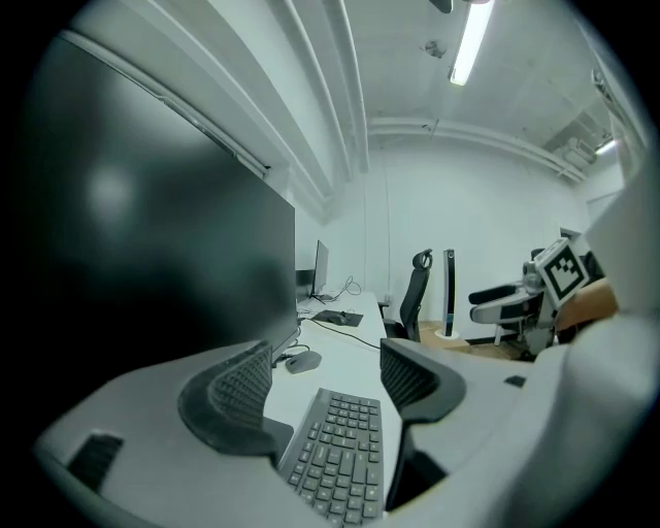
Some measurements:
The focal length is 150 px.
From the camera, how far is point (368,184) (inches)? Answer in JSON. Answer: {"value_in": 78.2}
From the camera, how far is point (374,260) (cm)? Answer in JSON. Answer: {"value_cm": 195.3}
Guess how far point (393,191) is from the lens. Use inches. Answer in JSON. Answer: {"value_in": 74.9}
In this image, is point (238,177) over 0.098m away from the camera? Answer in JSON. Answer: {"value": true}
